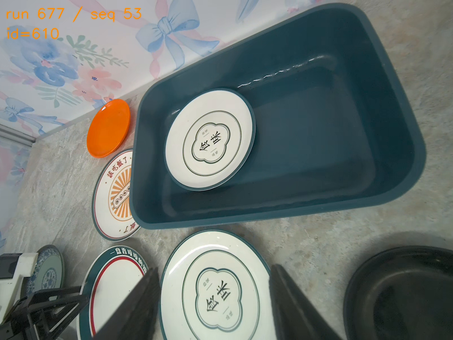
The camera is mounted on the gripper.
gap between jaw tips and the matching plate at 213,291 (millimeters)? Straight-line range from the fingertips to the matching plate at 213,291: 213 mm.
